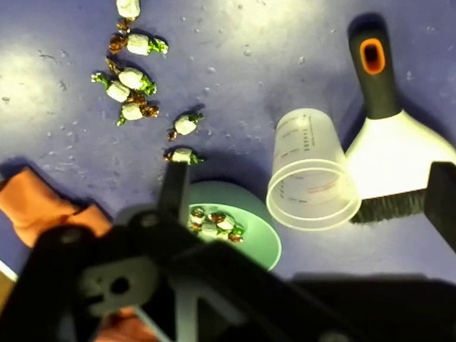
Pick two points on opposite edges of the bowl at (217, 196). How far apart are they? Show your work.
Physical span ≈ 13.9 cm
Edges: (201, 181), (281, 255)
Apparent span = √((281 - 201)² + (255 - 181)²) = 109 px
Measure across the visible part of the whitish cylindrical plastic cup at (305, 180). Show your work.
Physical span ≈ 13.1 cm
Edges: (283, 117), (322, 229)
Apparent span = √((322 - 283)² + (229 - 117)²) = 119 px
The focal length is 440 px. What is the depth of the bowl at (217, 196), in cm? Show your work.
Distance from the camera = focal length × physical span / apparent span = 440 × 13.9 / 109 = 56.1 cm
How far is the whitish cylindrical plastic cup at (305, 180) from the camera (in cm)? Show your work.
Distance from the camera = focal length × physical span / apparent span = 440 × 13.1 / 119 = 48.4 cm
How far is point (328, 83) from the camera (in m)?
0.479
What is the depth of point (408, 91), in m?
0.478
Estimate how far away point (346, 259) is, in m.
0.676
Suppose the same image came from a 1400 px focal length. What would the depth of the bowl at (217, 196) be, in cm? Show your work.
Distance from the camera = focal length × physical span / apparent span = 1400 × 13.9 / 109 = 178.5 cm
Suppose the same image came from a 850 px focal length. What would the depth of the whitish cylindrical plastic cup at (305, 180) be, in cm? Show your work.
Distance from the camera = focal length × physical span / apparent span = 850 × 13.1 / 119 = 93.6 cm
